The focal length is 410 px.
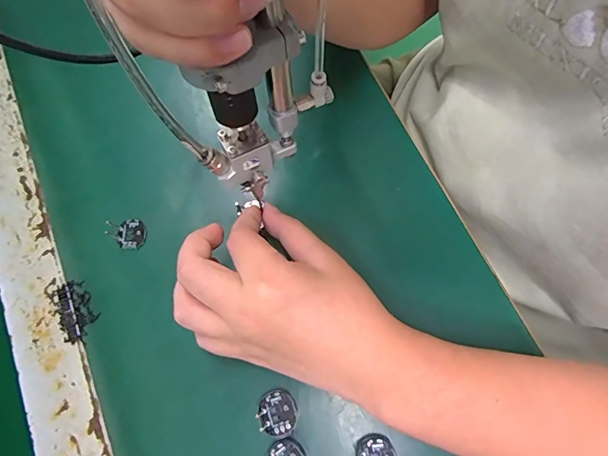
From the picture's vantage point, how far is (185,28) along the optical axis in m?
0.145

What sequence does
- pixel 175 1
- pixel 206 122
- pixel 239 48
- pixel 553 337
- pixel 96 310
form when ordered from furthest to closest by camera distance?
pixel 553 337, pixel 206 122, pixel 96 310, pixel 239 48, pixel 175 1

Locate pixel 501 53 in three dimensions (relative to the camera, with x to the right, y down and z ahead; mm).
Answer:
(138, -122, 288)

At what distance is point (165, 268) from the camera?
0.326 metres

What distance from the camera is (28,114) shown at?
1.192ft

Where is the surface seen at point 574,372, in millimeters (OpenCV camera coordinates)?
(158, 85, 241)

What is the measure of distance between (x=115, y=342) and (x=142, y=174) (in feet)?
0.434

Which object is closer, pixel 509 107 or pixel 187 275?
pixel 187 275

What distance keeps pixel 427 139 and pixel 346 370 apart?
0.779 ft

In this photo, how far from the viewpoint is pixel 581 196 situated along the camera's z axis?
249 millimetres

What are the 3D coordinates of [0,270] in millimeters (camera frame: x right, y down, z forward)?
(-236, 33, 321)

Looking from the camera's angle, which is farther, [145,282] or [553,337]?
[553,337]

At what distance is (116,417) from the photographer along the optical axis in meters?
0.285

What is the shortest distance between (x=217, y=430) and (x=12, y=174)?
0.267m

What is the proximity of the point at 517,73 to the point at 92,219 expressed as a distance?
332 millimetres

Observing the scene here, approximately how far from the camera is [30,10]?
407 millimetres

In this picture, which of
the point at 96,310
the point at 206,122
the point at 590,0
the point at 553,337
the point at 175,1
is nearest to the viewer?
the point at 175,1

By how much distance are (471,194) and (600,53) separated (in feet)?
0.448

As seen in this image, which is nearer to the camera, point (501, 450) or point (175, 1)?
point (175, 1)

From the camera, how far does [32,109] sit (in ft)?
1.198

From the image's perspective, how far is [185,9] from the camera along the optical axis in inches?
5.48

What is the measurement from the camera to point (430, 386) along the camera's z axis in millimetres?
228

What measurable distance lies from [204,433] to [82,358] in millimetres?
104
